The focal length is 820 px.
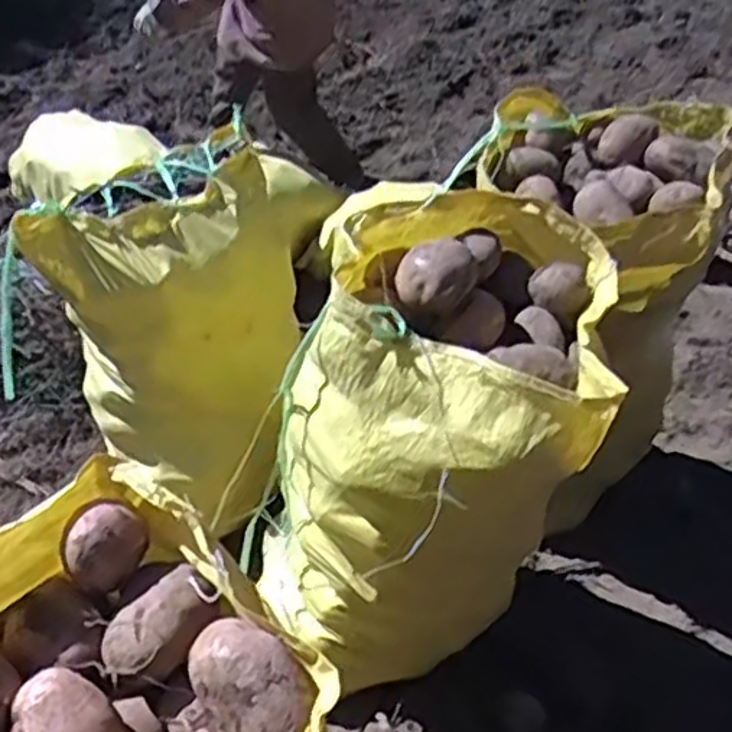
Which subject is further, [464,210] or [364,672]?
[364,672]

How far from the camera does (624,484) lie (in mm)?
1515

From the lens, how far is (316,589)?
1140 mm

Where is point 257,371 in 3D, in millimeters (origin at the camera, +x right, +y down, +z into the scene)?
(-168, 9, 1268)

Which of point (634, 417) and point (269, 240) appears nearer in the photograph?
point (269, 240)

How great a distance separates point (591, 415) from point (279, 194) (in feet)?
6.277

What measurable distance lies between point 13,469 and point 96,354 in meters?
0.633

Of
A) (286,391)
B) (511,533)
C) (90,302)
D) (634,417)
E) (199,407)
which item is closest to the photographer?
(286,391)

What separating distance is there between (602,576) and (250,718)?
3.506 feet

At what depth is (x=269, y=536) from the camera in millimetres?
1283

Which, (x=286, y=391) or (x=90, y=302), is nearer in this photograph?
(x=286, y=391)

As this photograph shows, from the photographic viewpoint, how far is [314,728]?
1.723 ft

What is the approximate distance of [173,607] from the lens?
0.620 m

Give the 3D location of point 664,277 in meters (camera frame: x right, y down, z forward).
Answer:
(0.389, -0.115, 1.078)

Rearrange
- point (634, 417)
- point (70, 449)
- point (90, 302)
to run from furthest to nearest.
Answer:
point (70, 449)
point (634, 417)
point (90, 302)

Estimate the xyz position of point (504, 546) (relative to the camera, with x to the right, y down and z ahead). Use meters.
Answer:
(0.170, 0.222, 1.016)

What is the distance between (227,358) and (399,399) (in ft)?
1.628

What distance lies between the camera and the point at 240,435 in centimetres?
129.8

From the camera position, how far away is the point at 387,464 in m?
0.822

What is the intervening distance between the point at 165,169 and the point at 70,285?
254mm

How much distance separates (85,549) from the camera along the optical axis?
1.984 ft

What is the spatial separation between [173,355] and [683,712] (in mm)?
930

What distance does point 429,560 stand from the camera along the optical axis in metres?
0.996
